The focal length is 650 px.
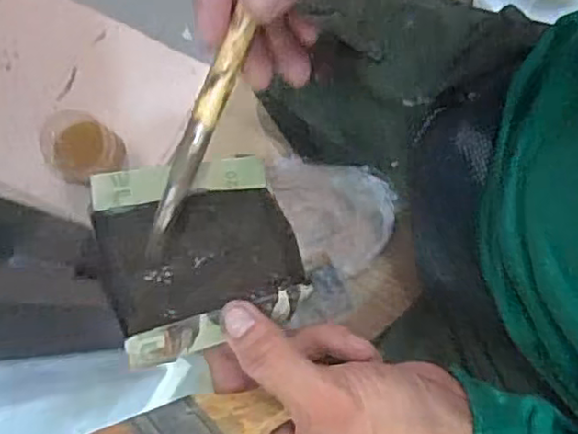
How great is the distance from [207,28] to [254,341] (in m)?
0.133

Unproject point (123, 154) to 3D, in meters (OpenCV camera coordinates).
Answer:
(-0.205, -0.080, 0.835)

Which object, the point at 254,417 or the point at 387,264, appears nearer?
the point at 254,417

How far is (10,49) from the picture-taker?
907mm

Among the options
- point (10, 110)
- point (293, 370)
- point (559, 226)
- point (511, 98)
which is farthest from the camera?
point (10, 110)

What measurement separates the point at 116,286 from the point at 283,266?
7.9cm

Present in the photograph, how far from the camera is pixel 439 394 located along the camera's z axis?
29.7cm

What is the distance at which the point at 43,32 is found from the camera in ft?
2.987

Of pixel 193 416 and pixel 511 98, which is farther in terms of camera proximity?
pixel 511 98

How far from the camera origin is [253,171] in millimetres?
317

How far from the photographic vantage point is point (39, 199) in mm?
878

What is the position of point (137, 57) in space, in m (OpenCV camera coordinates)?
(-0.204, -0.218, 0.890)

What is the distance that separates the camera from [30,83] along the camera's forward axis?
903 mm

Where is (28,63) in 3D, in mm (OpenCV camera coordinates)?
(-352, -210, 907)

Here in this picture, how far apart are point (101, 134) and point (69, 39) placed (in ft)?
0.586

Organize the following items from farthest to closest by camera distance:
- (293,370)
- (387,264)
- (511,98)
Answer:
1. (387,264)
2. (511,98)
3. (293,370)

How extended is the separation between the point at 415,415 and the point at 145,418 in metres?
0.114

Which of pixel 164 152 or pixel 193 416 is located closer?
pixel 193 416

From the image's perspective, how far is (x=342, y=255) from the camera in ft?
2.592

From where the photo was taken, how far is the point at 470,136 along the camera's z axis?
506mm

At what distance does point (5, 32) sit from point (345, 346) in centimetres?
78.6

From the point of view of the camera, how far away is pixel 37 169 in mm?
885

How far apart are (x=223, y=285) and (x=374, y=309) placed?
0.498 m
